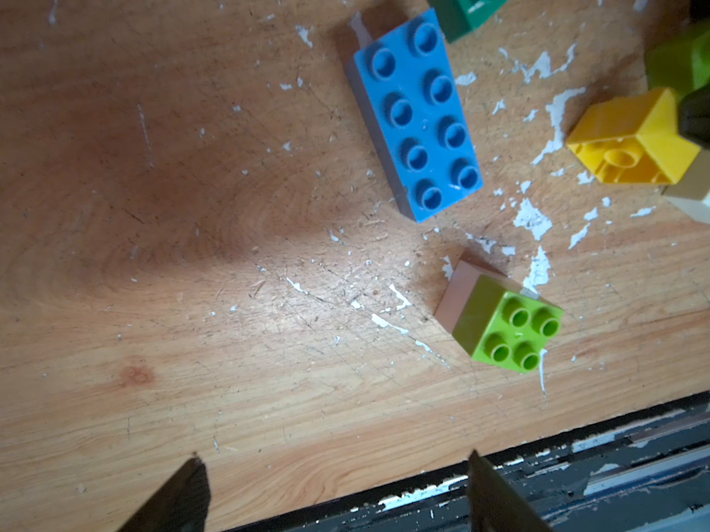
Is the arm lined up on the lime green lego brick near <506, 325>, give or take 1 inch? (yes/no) no
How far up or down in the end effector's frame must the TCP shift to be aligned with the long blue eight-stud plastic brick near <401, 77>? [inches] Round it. up: 4 inches
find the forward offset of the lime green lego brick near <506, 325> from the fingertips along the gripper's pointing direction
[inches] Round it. 2 inches
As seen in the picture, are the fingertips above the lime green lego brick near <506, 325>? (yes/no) no
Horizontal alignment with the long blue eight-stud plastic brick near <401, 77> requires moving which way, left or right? right
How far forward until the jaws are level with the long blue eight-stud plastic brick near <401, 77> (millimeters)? 77 millimeters
